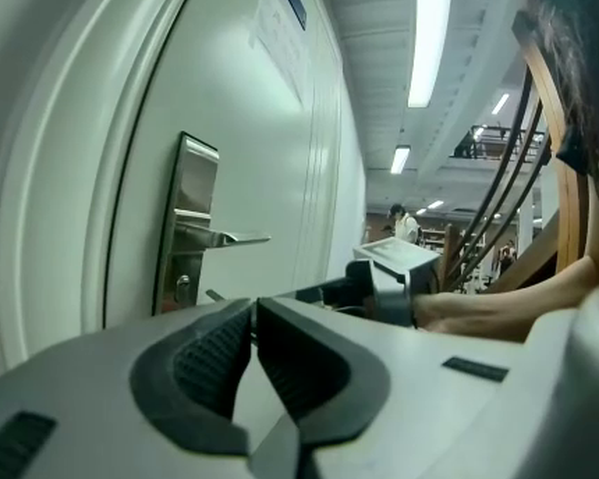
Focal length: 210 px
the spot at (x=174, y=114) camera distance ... 194 mm
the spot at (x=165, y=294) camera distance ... 227 mm
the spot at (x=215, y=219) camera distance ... 305 mm
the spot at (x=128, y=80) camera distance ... 126 mm
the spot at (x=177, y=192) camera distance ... 216 mm
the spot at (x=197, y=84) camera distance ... 211 mm
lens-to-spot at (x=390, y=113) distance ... 2240 mm
